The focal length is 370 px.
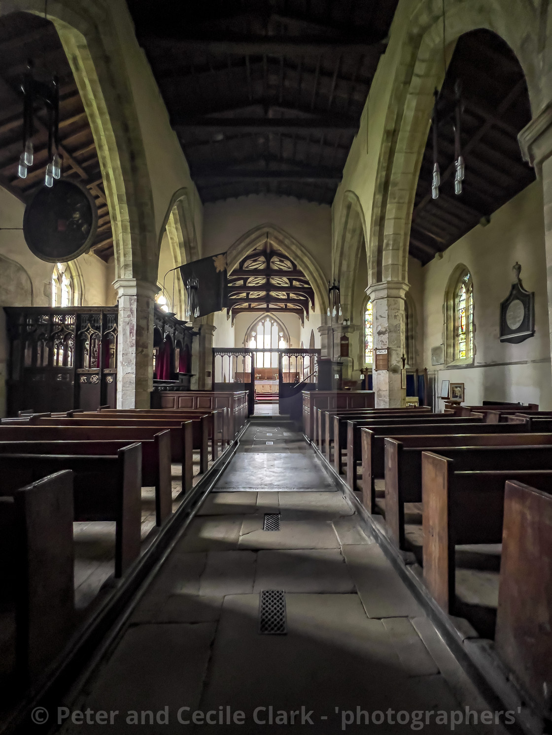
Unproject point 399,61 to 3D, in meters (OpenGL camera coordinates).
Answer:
(1.75, 4.33, -5.27)

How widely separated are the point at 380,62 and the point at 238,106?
3.02 meters

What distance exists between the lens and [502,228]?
8.13 metres

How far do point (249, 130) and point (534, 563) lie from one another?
892cm

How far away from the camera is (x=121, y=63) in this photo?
209 inches

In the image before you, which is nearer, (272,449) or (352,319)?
(272,449)

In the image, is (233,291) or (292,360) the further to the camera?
(292,360)

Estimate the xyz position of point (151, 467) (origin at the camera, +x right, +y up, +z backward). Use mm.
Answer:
(-728, -585, -2182)

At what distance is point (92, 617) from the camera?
132 centimetres

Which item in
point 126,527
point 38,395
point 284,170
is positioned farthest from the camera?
point 284,170

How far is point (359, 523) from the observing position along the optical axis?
2.44 m

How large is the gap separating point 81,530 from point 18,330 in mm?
6249

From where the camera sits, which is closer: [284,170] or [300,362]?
[284,170]

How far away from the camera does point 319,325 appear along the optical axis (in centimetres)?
1284

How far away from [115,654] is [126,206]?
256 inches

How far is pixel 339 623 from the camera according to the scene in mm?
1416

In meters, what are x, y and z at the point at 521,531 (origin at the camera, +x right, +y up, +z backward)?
(0.71, -0.48, -1.08)

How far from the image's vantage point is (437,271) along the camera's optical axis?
11.2m

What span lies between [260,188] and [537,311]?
817 centimetres

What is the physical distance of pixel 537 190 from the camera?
22.6ft

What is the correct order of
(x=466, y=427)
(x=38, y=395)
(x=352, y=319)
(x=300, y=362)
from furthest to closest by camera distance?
(x=300, y=362)
(x=352, y=319)
(x=38, y=395)
(x=466, y=427)

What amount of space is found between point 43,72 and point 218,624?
7.21 meters

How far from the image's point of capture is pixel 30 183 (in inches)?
304
